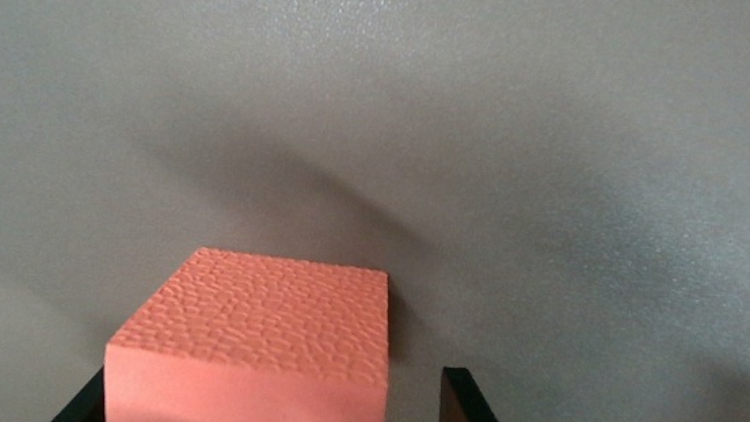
Q: Which gripper-frame move puts the fingers right at the pink block at pixel 248,372? Answer in m.
A: left: 0.005 meters, up: 0.029 meters, back: 0.050 meters
